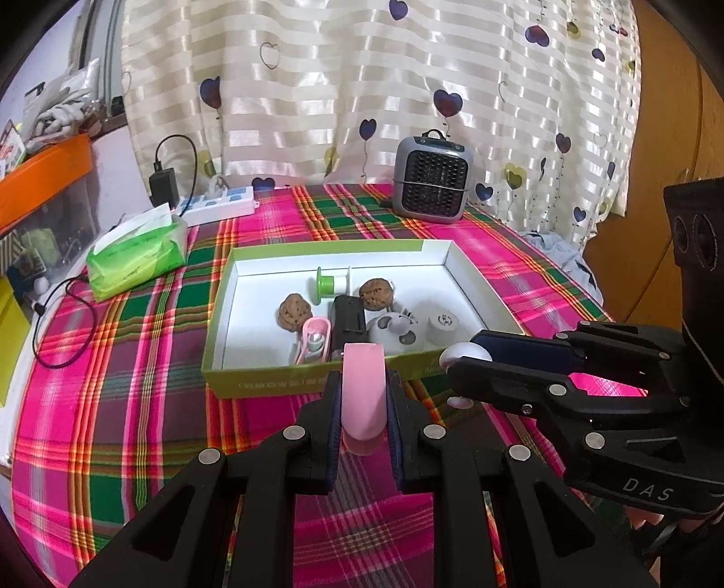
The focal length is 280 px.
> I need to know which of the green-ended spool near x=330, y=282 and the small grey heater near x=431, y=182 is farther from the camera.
the small grey heater
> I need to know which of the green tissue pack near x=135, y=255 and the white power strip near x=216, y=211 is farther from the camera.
the white power strip
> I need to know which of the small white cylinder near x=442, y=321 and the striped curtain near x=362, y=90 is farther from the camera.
the striped curtain
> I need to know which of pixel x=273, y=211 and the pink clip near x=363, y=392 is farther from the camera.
pixel x=273, y=211
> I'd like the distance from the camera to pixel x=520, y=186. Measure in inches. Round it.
24 inches
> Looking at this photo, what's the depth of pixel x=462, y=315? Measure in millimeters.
258 millimeters
